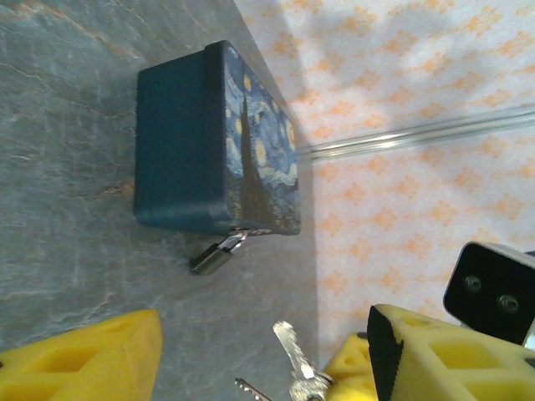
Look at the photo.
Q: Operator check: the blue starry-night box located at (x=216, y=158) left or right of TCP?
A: left
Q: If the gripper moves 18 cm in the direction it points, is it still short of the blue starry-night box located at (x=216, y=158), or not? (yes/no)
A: No.
